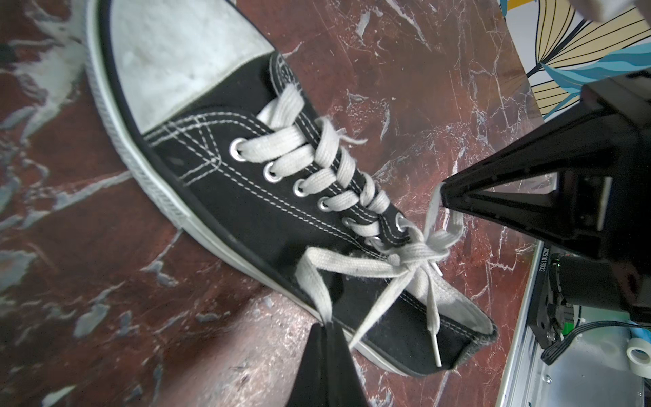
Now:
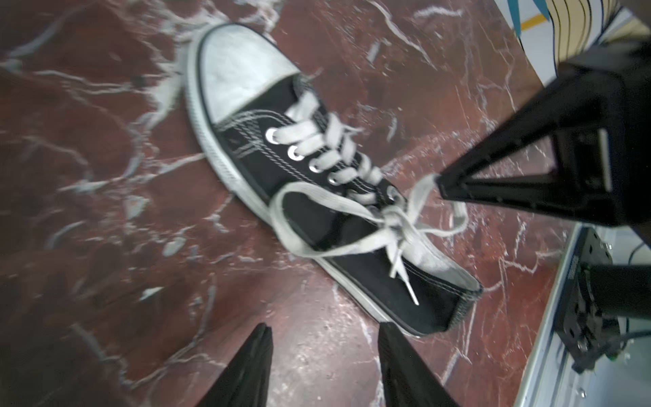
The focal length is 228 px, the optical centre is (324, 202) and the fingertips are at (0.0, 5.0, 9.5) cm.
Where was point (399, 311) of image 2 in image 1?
[402, 356]
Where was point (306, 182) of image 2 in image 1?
[289, 211]
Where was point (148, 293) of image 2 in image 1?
[49, 401]
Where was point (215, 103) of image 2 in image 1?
[139, 100]
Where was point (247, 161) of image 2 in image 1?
[199, 190]
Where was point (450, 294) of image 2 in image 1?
[459, 336]
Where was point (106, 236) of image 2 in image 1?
out of view
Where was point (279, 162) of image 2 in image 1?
[248, 186]
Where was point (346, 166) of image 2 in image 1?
[342, 189]
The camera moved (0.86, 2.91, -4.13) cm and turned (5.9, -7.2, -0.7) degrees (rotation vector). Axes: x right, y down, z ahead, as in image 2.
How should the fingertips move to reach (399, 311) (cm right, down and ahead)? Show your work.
In image 1: (402, 356)
Lens distortion: small
With the camera's turn undone = (402, 356) rotated by (-5.9, 7.2, 0.7) degrees = (442, 404)
Shift in y = 404 - 311 = 93 px
Pixels from centre = 404 - 202 = 202 px
Depth = (focal length × move down - pixels from centre × move ahead) / shift = (228 × 2.91 - 202 × (-4.13)) / 93 = (663.48 - (-834.26)) / 93 = 1497.74 / 93 = 16.1 cm
Right of the camera ≈ 5.3 cm
Down from the camera ≈ 7.2 cm
From the fingertips = (right, down, depth) - fingertips = (5.3, 7.2, 16.1) - (0.0, 5.0, 9.5) = (5.3, 2.2, 6.6) cm
Between the fingers? no
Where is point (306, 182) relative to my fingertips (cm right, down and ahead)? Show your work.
In image 1: (289, 211)
Lens distortion: small
With the camera's turn undone = (289, 211) rotated by (-5.9, 7.2, 0.7) degrees = (318, 234)
Shift in y = 234 - 182 = 52 px
Pixels from centre = 234 - 202 = 32 px
Depth = (focal length × move down - pixels from centre × move ahead) / shift = (228 × 2.91 - 32 × (-4.13)) / 52 = (663.48 - (-132.16)) / 52 = 795.64 / 52 = 15.3 cm
Right of the camera = (x - centre x) × depth / focal length = (306 - 324) × 15.3 / 228 = -1.2 cm
Down from the camera = (y - centre y) × depth / focal length = (182 - 202) × 15.3 / 228 = -1.3 cm
From the fingertips = (right, down, depth) - fingertips = (-1.2, -1.3, 15.3) - (0.0, 5.0, 9.5) = (-1.2, -6.3, 5.8) cm
Between the fingers? no
